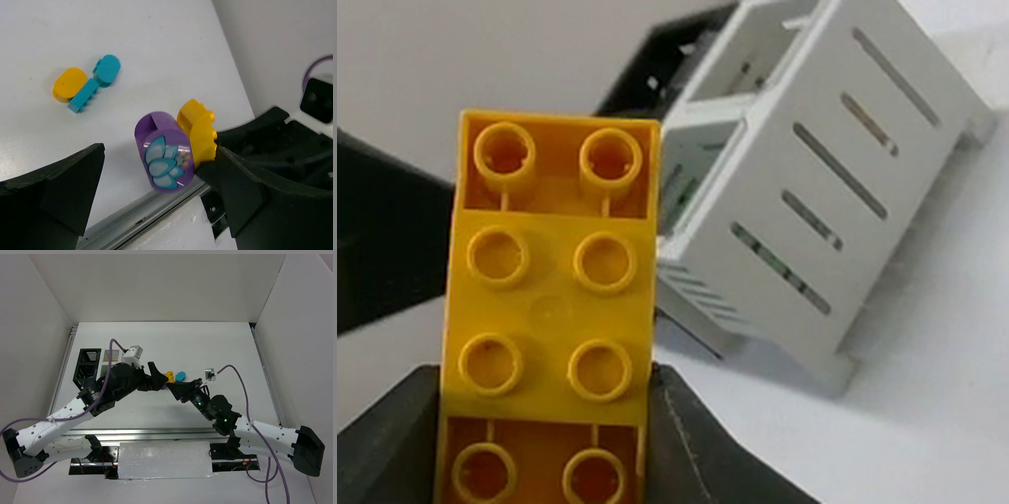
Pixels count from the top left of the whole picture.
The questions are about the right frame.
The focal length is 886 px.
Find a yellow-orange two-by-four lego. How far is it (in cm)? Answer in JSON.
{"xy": [540, 315], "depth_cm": 13.1}
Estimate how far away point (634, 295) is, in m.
0.133
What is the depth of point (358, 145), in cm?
23.3
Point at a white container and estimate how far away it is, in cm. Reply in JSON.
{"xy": [827, 191], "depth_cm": 45.5}
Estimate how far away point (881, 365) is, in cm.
46.3
